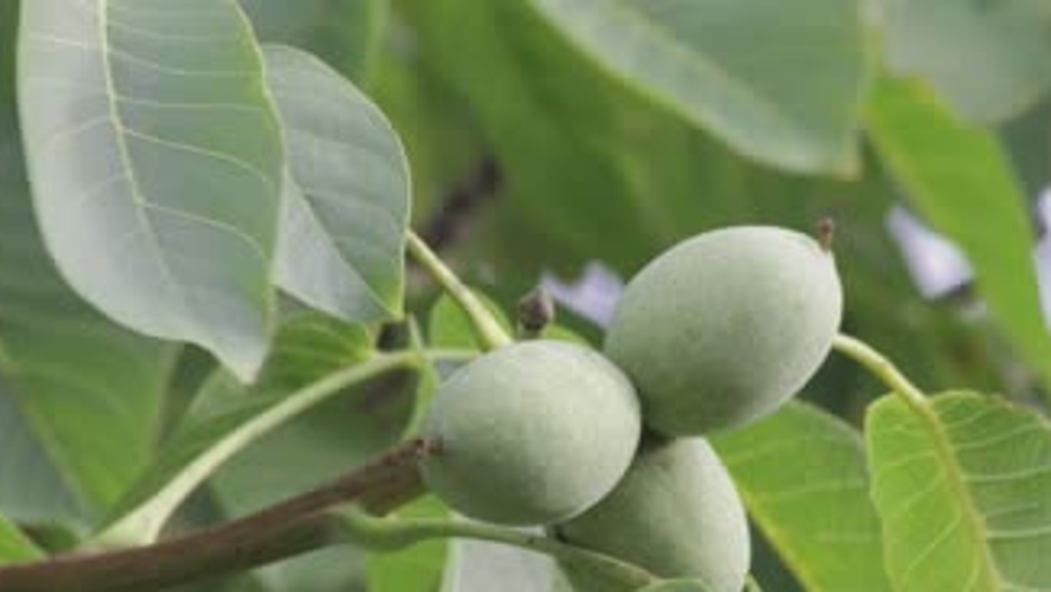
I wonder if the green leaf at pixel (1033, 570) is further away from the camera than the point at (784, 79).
No.

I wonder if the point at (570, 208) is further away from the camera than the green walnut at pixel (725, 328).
Yes.

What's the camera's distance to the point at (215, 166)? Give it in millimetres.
807 mm.

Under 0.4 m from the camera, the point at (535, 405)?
No.

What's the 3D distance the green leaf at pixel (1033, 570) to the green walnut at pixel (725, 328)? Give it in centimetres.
13.4 cm.

